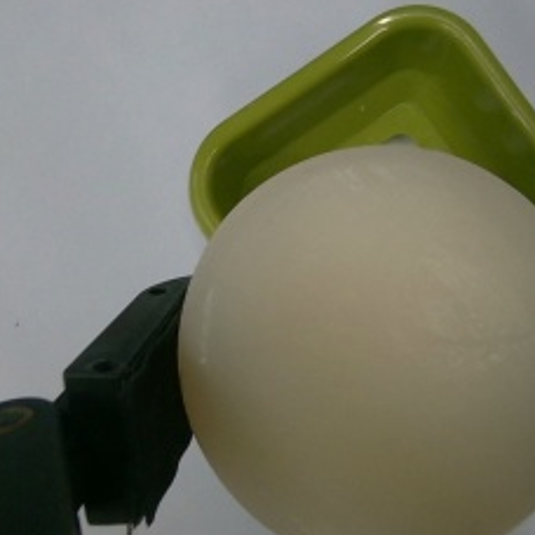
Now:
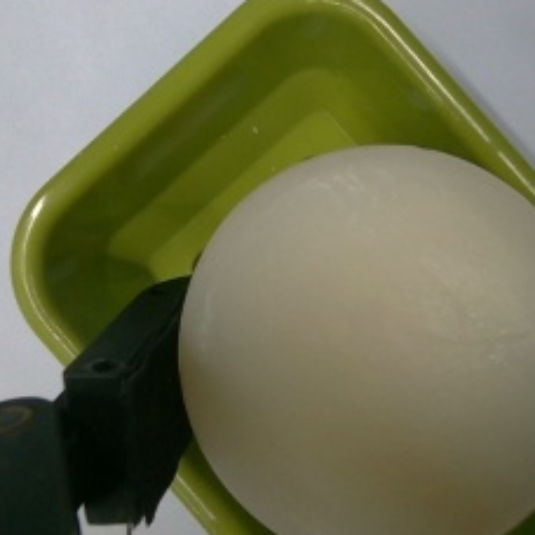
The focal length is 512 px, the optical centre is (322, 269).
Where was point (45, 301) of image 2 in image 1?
[209, 203]
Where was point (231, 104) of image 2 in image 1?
[351, 87]
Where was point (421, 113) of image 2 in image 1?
[488, 108]
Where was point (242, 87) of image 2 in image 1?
[361, 76]
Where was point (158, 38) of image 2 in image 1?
[292, 37]
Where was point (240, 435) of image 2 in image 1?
moved
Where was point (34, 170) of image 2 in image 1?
[184, 121]
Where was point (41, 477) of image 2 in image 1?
on the gripper
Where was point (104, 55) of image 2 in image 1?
[250, 43]
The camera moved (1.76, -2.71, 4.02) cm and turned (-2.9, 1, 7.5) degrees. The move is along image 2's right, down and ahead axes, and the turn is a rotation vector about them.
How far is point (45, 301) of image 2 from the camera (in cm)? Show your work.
In image 1: (209, 203)
Lens distortion: small
With the camera's turn undone = (209, 203) rotated by (2.9, -1, -7.5) degrees = (189, 192)
Shift in x = 189 − 45 = 144 px
Pixels from centre = 189 − 322 = -133 px
Depth = (focal length × move right − pixels from centre × move ahead) / shift = (512 × 1.76 − (-133) × 4.02) / 144 = (901.12 − (-534.66)) / 144 = 1435.78 / 144 = 10.0 cm
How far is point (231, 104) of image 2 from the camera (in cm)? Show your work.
In image 1: (351, 87)
Lens distortion: small
With the camera's turn undone = (351, 87) rotated by (2.9, -1, -7.5) degrees = (316, 56)
Shift in x = 316 − 231 = 85 px
Pixels from centre = 316 − 322 = -6 px
Depth = (focal length × move right − pixels from centre × move ahead) / shift = (512 × 1.76 − (-6) × 4.02) / 85 = (901.12 − (-24.12)) / 85 = 925.24 / 85 = 10.9 cm
